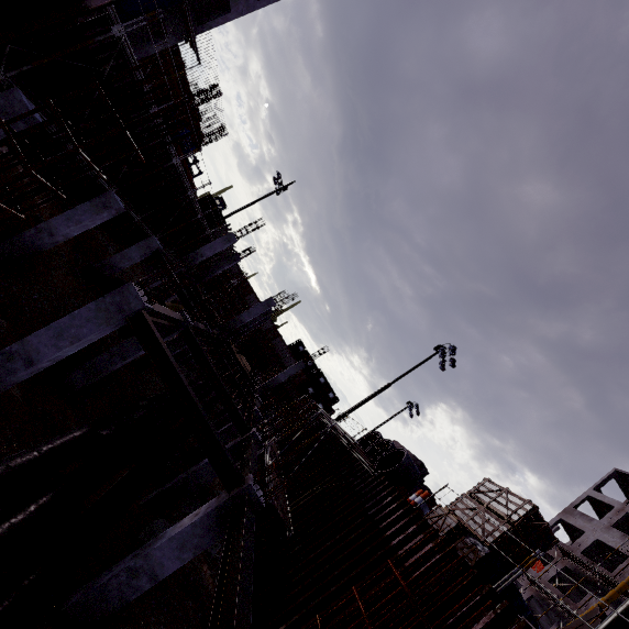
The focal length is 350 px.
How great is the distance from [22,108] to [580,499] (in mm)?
51364

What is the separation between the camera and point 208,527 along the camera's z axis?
722cm

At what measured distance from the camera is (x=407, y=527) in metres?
10.7

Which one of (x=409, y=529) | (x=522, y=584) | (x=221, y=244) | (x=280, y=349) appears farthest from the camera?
(x=280, y=349)

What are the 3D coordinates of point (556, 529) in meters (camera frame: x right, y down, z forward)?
(43.41, 38.67, 64.55)

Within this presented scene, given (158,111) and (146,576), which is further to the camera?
(146,576)

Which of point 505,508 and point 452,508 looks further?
point 452,508

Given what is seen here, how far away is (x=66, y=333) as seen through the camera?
23.5ft

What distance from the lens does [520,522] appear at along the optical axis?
9.81 meters

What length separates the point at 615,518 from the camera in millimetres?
33773

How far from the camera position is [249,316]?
22591 millimetres

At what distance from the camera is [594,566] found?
29.1 metres

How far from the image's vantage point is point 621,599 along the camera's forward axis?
90.7ft

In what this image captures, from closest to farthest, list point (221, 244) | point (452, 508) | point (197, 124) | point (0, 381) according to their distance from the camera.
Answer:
point (0, 381)
point (452, 508)
point (221, 244)
point (197, 124)

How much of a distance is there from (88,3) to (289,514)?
54.2 ft

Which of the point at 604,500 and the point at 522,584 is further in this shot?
the point at 604,500

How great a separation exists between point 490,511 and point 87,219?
16.4 metres

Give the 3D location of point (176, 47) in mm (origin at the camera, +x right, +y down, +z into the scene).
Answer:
(-8173, -15690, 20436)

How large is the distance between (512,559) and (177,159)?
22.1m

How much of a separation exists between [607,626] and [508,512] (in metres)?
3.81

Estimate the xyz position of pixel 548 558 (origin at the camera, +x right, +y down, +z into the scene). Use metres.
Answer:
(23.31, 24.41, 35.97)

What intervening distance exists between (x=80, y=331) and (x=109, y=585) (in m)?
5.05

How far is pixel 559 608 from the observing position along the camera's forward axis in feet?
96.4
